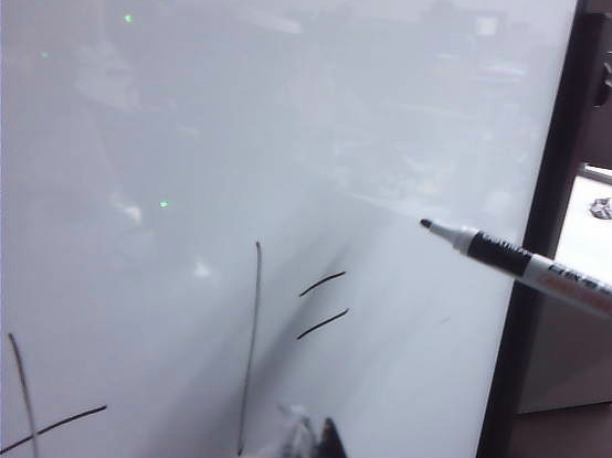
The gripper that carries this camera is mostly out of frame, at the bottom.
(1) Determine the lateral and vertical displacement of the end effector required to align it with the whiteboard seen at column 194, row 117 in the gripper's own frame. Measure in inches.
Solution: Left: 2.3 inches, then up: 1.0 inches.
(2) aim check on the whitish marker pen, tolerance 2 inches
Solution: No.
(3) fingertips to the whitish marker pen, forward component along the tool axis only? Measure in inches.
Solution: 5.2 inches.
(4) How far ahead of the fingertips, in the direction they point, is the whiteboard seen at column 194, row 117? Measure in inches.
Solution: 5.2 inches.
